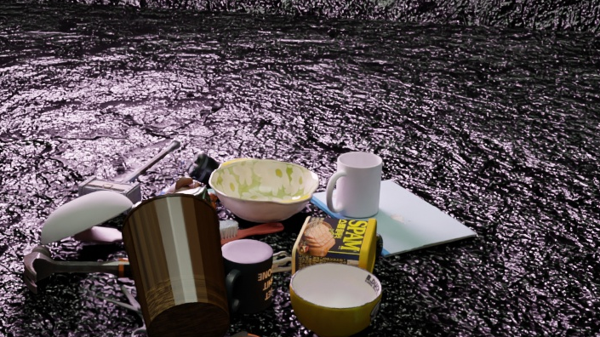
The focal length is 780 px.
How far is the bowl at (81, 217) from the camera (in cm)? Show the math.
Opposite edges: (40, 240), (130, 200)
True size parallel to the image plane ≈ 15.1 cm
Apparent size = √((130 − 40)² + (240 − 200)²) = 98 px
Distance = focal length × true size ÷ apparent size = 780 × 15.1 ÷ 98 = 120.2 cm
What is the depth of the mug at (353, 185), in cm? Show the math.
Opposite edges: (353, 151), (353, 218)
True size parallel to the image plane ≈ 11.3 cm
Apparent size = 218 − 151 = 67 px
Distance = focal length × true size ÷ apparent size = 780 × 11.3 ÷ 67 = 131.6 cm
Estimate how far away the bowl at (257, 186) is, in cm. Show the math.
Opposite edges: (209, 180), (316, 189)
True size parallel to the image plane ≈ 18.6 cm
Apparent size = √((316 − 209)² + (189 − 180)²) = 107 px
Distance = focal length × true size ÷ apparent size = 780 × 18.6 ÷ 107 = 135.6 cm
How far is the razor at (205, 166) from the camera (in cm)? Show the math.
Opposite edges: (207, 153), (192, 179)
True size parallel to the image plane ≈ 5.5 cm
Apparent size = √((207 − 192)² + (179 − 153)²) = 30 px
Distance = focal length × true size ÷ apparent size = 780 × 5.5 ÷ 30 = 143.0 cm
